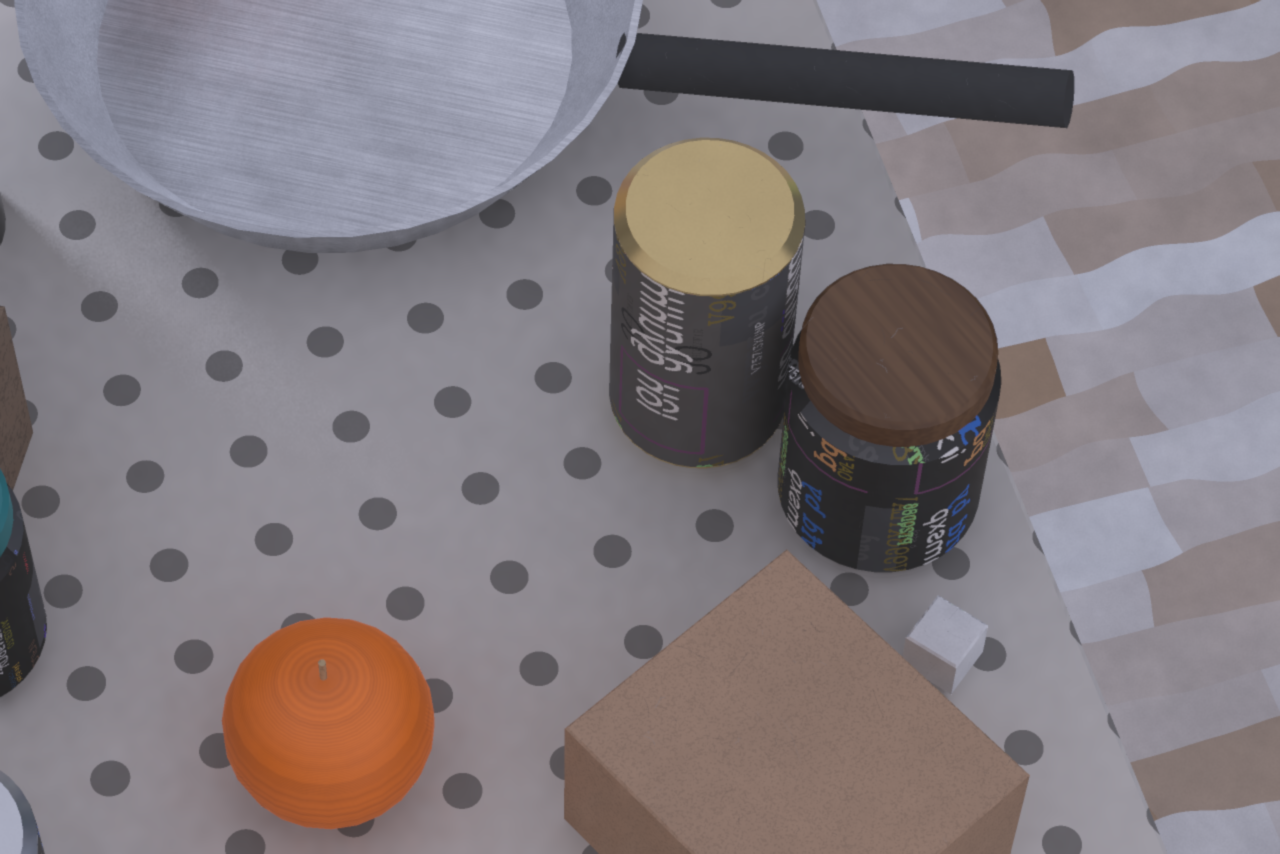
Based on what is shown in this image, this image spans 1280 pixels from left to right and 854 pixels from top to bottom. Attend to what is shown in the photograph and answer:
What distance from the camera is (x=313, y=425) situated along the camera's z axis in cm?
136.0

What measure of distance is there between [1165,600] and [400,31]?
904 mm

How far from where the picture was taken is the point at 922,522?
4.262 ft

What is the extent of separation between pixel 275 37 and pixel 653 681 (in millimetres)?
356

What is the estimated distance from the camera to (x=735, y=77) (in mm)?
1388

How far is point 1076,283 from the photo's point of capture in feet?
7.659

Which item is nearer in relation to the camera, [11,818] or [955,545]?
[11,818]

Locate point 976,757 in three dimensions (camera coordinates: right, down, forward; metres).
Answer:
(0.111, 0.109, 1.216)

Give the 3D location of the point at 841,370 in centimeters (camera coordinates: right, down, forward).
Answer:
(6.9, -1.9, 125.8)

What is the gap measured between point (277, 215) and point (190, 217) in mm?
41

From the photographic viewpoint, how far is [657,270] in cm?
125.4

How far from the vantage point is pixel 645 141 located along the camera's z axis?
4.695ft

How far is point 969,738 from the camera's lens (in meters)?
1.219

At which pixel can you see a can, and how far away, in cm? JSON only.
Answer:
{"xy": [703, 300], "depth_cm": 125.5}

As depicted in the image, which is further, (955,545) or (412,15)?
(412,15)

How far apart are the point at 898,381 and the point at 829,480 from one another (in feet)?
0.164

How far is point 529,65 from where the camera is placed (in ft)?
4.738

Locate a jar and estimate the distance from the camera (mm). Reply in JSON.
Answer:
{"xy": [888, 417], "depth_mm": 1248}

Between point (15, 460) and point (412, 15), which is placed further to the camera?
point (412, 15)
